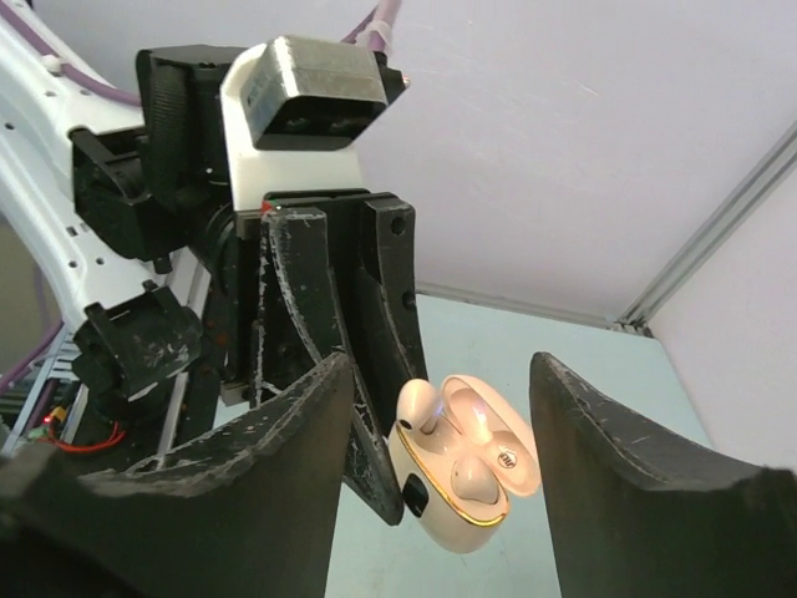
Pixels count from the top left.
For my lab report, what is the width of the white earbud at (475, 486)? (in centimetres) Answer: 1.5 centimetres
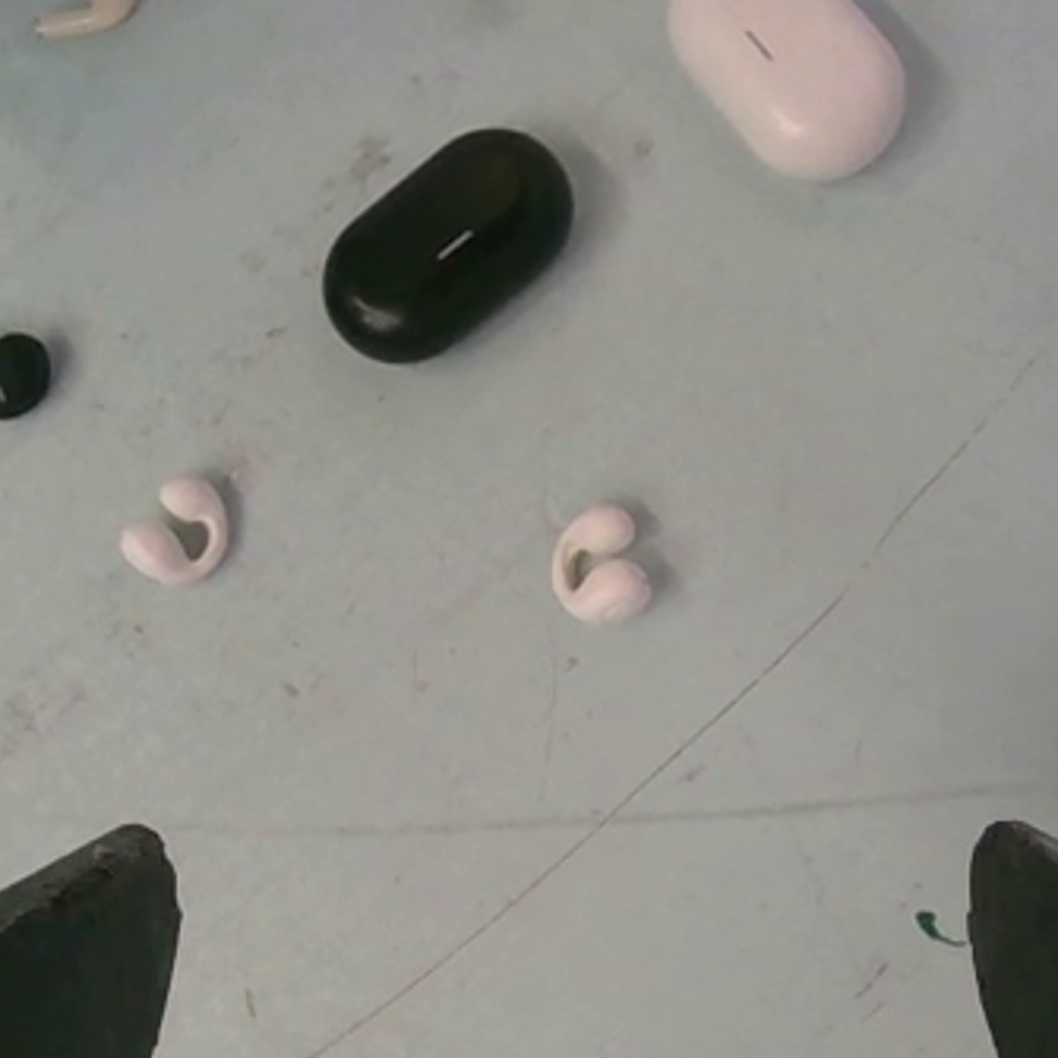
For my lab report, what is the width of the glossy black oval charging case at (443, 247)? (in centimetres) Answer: 3.8 centimetres
